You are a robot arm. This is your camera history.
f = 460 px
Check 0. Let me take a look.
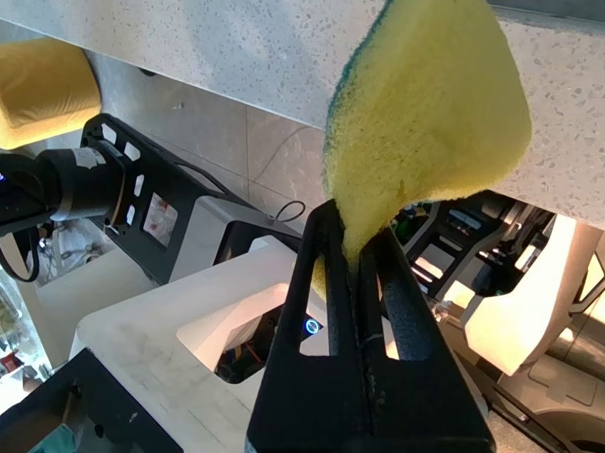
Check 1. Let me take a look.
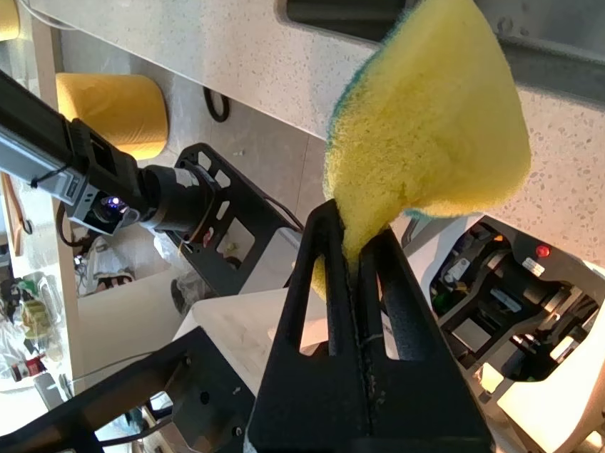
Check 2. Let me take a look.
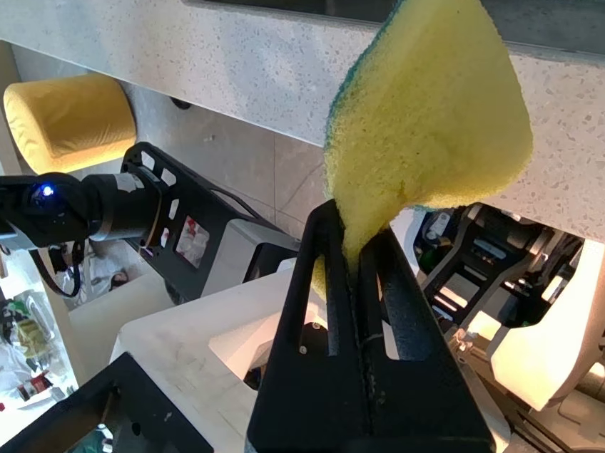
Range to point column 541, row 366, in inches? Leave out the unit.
40
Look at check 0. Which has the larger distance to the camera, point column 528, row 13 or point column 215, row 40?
point column 215, row 40
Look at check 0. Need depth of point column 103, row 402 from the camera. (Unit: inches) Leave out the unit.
10
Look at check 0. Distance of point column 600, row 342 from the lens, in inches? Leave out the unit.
45
